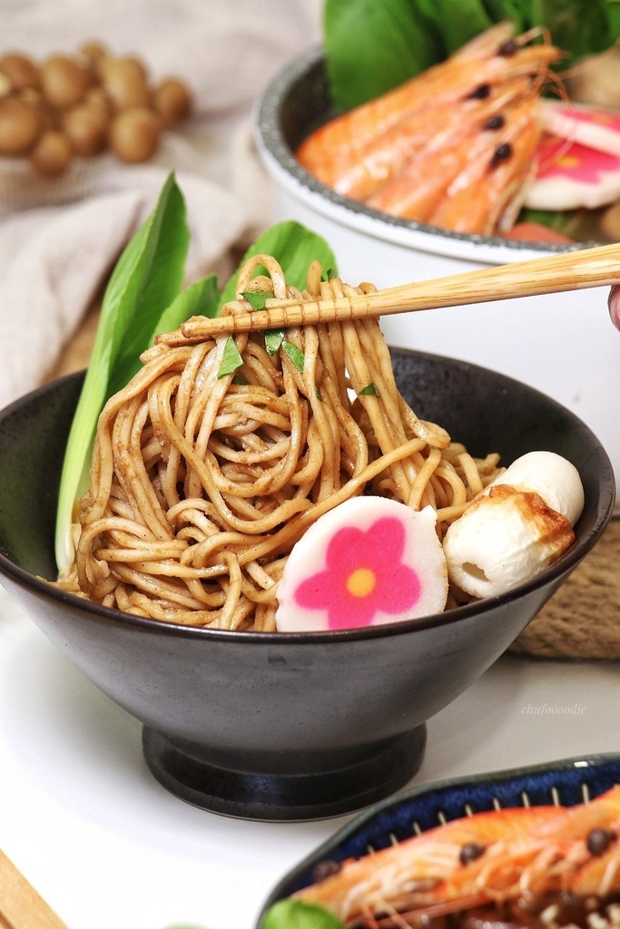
<question>Check whether the bundle of noodles located at (252, 464) lies at a greater depth than the brown mushroom located at (134, 134). True or false?</question>
<answer>False</answer>
<question>Depth to the green leafy vegetable located at (123, 338), please.</question>
<answer>21.9 in</answer>
<question>Does the gap between the lens and the bowl foot ring located at (284, 787) exceed 8 in? True or false?</question>
<answer>True</answer>
<question>What distance is point (64, 427) from the camera at?</question>
<answer>21.2 in</answer>
<question>camera to the shrimp located at (429, 124) distance pls</question>
<answer>26.5 in</answer>
<question>What depth would a depth sensor at the camera report for point (359, 141)?</question>
<answer>26.9 in</answer>
